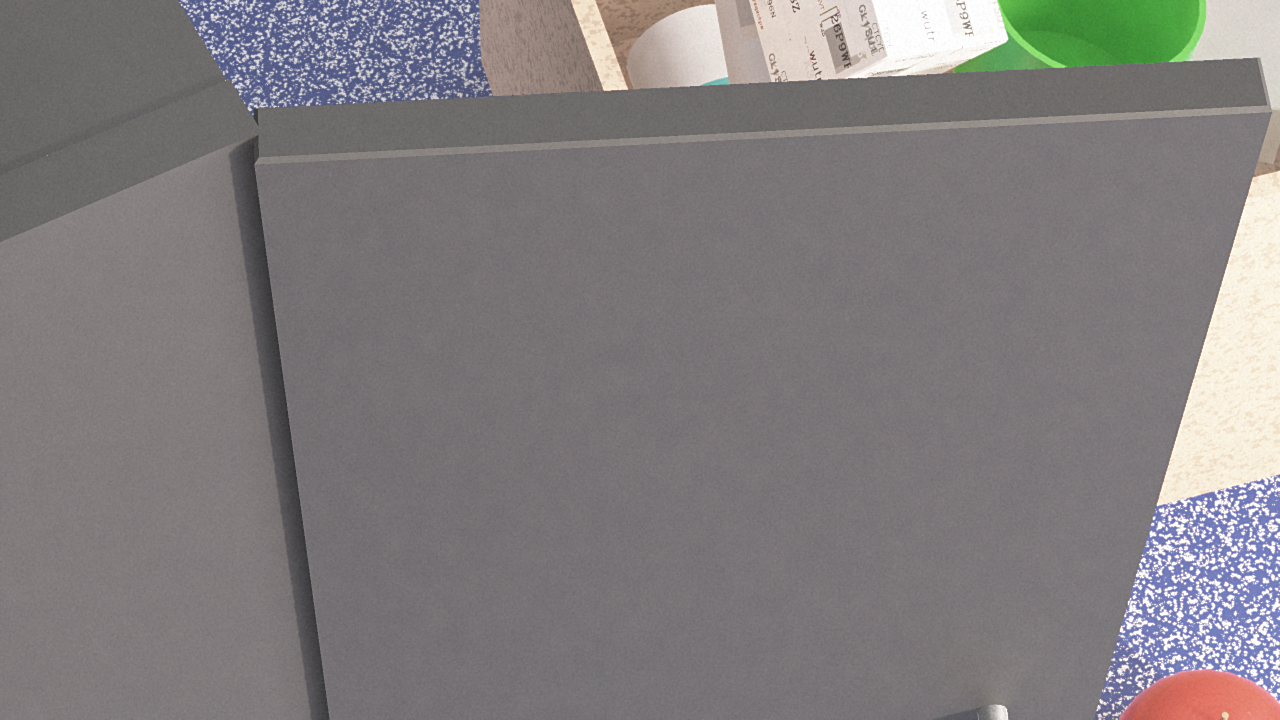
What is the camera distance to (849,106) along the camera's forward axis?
683 mm

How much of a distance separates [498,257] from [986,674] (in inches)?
9.57

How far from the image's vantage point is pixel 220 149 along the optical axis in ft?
2.212

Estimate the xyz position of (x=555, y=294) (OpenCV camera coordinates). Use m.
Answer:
(-0.018, -0.014, 0.722)

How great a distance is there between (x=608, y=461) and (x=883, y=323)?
8.0 centimetres

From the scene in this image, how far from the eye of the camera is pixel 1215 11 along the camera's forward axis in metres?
1.483

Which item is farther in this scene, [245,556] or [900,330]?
[245,556]

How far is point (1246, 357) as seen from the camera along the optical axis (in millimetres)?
1311

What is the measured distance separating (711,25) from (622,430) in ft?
2.285

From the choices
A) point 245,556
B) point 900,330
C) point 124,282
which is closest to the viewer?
point 124,282

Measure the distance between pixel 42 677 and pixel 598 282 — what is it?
0.597 feet

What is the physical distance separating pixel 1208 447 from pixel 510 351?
26.73 inches

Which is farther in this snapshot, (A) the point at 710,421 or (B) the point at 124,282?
(A) the point at 710,421

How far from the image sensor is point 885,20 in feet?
4.152

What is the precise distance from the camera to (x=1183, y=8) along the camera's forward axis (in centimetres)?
140.0

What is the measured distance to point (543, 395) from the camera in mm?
756

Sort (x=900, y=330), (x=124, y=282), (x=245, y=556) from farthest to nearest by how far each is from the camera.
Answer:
(x=245, y=556), (x=900, y=330), (x=124, y=282)

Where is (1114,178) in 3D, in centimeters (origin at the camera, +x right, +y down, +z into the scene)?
(9.9, -3.8, 70.1)

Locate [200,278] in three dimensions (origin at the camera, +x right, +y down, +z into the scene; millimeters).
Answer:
(-92, -17, 706)

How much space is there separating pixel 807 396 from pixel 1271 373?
1.974 feet

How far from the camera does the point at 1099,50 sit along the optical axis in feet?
4.800

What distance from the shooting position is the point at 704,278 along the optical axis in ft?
2.366
